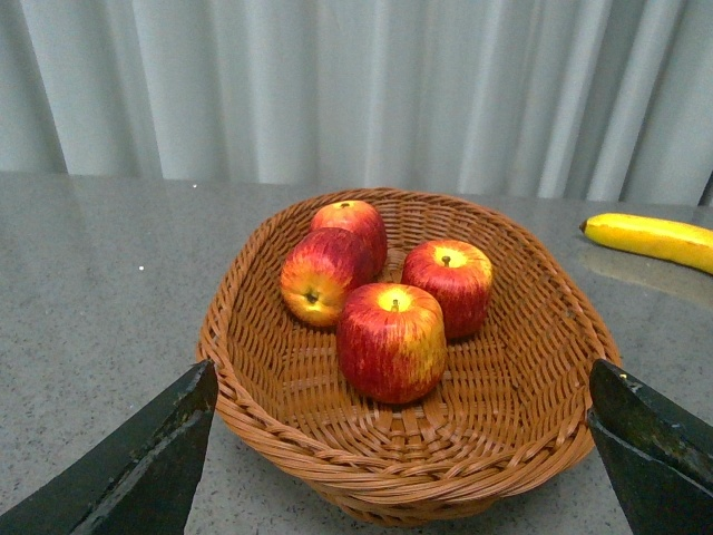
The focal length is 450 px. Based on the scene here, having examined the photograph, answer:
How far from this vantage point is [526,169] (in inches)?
26.49

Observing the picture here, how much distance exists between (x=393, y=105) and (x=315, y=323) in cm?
40.1

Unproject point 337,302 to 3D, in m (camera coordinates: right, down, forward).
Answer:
(-0.014, 0.020, 0.316)

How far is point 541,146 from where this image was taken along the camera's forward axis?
2.130 feet

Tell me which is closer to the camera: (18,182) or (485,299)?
(485,299)

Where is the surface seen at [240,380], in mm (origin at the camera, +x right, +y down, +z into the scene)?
(-58, 54, 224)

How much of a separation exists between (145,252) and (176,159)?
0.252m

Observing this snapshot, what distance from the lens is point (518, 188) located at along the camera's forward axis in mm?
687

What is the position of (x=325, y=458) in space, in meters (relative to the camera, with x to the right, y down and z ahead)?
(-0.012, 0.073, 0.177)

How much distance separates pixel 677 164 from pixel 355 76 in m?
0.475

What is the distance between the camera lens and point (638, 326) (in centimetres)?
38.0

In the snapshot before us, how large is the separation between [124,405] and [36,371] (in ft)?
0.264

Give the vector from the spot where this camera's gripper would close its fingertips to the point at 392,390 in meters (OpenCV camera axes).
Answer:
(0.012, 0.044, 0.150)

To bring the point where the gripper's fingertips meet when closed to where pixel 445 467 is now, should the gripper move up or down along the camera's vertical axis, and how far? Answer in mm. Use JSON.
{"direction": "down", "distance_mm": 55}

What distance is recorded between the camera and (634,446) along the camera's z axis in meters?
0.083

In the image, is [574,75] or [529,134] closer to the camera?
[574,75]

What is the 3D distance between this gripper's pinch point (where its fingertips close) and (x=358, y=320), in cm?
15.2

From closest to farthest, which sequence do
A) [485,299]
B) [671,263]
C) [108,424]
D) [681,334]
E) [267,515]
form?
[267,515]
[108,424]
[485,299]
[681,334]
[671,263]

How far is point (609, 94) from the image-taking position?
610 mm

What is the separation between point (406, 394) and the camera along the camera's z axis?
0.833ft

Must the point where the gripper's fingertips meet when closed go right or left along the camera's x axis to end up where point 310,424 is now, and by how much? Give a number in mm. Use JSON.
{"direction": "left", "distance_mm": 36}

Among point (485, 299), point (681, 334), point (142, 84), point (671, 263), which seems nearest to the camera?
point (485, 299)

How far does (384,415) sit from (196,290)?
224 mm

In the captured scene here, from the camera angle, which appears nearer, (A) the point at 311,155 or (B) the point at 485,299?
(B) the point at 485,299

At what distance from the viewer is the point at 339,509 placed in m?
0.226

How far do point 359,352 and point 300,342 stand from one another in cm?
8.6

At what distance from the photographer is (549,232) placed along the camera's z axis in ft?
1.798
